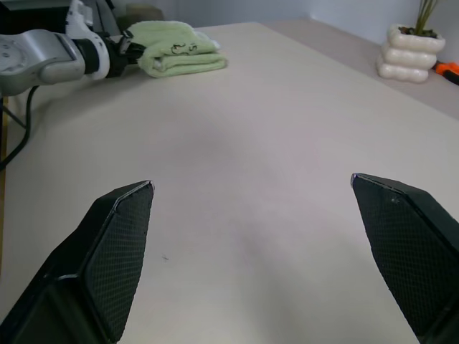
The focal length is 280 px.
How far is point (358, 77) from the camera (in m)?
0.548
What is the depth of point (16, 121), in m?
0.374
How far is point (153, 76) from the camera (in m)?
0.494
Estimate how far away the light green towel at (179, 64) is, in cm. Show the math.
Physical size ≈ 16.2 cm
Edges: (138, 61), (223, 68)
Size in the image = √((223 − 138)² + (68 − 61)²) = 85 px
Depth = focal length × physical size / size in the image = 280 × 16.2 / 85 = 53.4 cm
